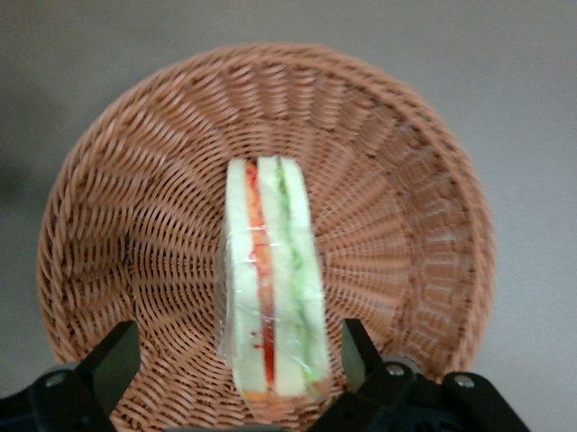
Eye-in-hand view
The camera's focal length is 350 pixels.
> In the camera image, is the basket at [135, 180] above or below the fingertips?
above
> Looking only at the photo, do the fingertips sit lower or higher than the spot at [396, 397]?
higher
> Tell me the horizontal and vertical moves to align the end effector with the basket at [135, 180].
0.095m to the left; 0.066m up
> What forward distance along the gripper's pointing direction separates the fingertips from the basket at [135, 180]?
roughly 0.090m
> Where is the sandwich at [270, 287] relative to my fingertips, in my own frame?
0.001m to the right; 0.015m up; 0.020m forward
